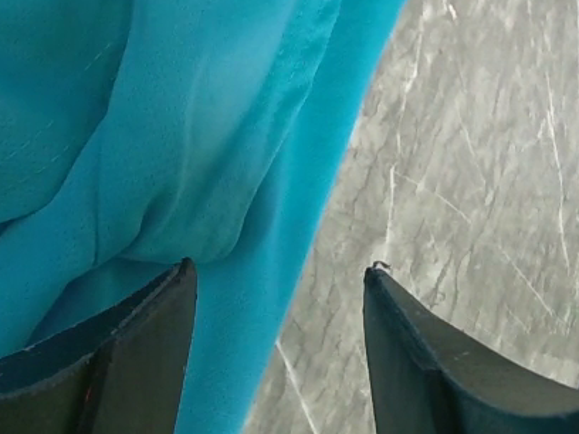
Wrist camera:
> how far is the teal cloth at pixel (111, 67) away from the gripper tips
7 cm
